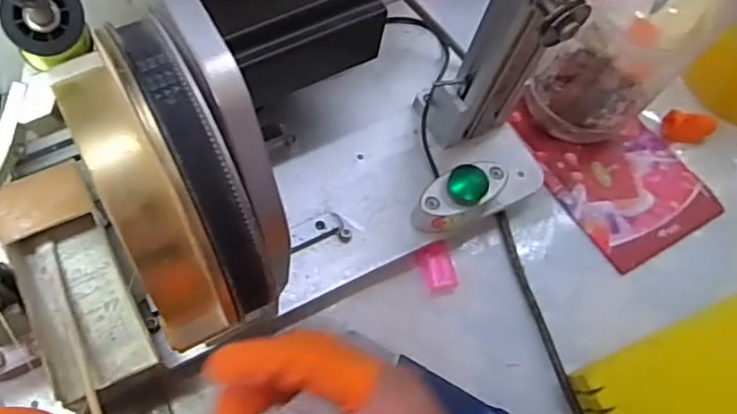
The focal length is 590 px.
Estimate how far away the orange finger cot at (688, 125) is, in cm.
41.1
